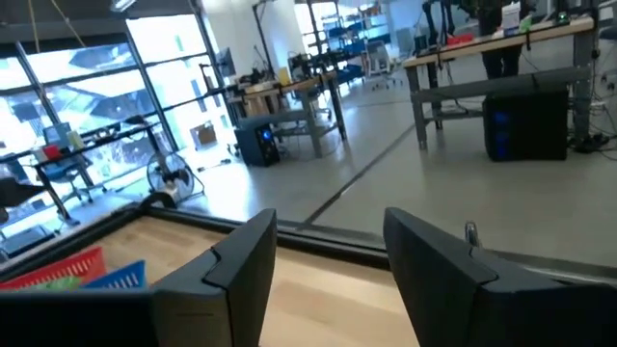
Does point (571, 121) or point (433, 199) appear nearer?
point (433, 199)

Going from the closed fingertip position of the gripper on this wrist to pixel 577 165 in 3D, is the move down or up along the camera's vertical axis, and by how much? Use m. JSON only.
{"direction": "up", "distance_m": 0.074}

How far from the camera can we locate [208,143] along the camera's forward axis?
5.024 meters

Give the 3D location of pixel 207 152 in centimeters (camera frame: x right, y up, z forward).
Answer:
(-147.6, 31.7, 467.9)

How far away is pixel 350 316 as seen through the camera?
31.1cm

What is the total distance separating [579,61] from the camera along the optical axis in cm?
215.4

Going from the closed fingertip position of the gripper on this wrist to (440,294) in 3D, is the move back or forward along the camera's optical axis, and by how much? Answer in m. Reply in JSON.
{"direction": "back", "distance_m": 0.037}

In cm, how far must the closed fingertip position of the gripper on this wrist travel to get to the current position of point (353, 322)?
23.3

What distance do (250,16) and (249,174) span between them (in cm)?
260.4

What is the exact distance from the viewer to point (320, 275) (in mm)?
381

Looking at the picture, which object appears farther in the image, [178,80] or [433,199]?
[178,80]

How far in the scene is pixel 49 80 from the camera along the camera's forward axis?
403.6 centimetres

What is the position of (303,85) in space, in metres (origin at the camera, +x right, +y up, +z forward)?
(-0.042, 0.999, 3.541)

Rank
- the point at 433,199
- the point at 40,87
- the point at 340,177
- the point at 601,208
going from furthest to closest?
the point at 40,87 > the point at 340,177 > the point at 433,199 > the point at 601,208

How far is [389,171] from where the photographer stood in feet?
8.669

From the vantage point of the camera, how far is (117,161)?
4.316 m

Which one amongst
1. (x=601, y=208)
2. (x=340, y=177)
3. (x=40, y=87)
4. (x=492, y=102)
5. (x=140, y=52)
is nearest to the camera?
(x=601, y=208)

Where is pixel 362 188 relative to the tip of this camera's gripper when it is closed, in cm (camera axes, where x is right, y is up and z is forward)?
(42.2, -9.4, 236.8)

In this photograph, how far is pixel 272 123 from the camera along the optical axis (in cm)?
390.7

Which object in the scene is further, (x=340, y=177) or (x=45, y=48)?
(x=45, y=48)

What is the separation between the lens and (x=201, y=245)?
1.768 ft

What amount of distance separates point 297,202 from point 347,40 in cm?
340.1

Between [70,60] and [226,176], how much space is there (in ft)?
9.144

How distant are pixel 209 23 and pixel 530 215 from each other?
15.168ft

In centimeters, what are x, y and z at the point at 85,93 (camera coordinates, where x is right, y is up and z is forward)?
(-302.3, 109.3, 424.7)

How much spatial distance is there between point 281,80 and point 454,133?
2.054 metres

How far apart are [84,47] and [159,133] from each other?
145.4 cm
